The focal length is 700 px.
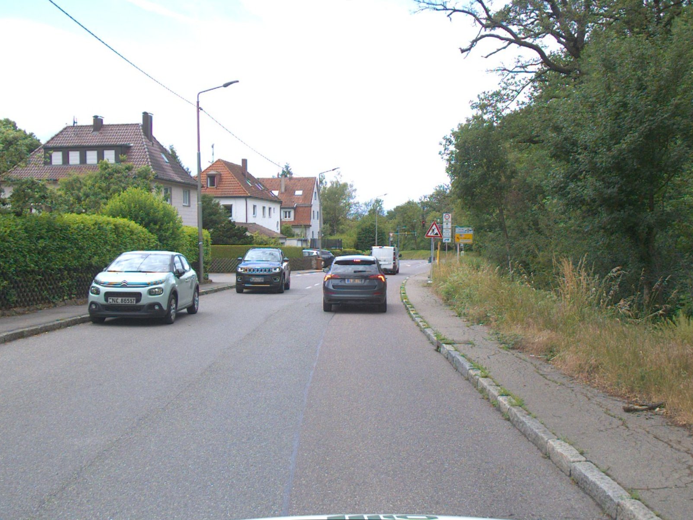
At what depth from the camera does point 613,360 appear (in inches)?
316

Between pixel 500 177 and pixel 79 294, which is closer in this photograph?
pixel 79 294

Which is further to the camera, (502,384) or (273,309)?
(273,309)

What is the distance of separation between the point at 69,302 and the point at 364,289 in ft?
24.7

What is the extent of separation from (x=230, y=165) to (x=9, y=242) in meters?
66.1

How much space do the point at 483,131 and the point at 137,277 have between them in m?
22.9

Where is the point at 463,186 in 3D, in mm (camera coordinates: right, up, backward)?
(6344, 3755, -37823)

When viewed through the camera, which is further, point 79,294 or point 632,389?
point 79,294

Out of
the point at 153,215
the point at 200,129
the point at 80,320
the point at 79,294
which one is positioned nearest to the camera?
the point at 80,320

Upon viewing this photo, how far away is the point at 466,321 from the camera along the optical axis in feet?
49.9

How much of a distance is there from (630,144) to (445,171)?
82.3 feet

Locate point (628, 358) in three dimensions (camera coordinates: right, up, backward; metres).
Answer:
(3.11, -1.03, -7.72)

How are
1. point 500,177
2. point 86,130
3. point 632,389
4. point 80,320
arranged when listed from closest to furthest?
point 632,389, point 80,320, point 500,177, point 86,130

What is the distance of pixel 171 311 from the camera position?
14.6 metres

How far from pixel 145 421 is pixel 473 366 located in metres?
4.50

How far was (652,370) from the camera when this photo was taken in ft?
23.5

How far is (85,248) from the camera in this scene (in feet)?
61.2

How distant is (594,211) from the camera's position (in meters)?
15.8

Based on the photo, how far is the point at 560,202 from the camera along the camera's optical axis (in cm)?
1640

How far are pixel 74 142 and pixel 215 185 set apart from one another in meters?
22.5

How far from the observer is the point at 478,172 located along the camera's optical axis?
36.5m

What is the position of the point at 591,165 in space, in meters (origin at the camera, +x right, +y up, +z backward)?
(5.37, 1.98, -15.30)

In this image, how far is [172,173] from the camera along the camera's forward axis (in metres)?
54.6
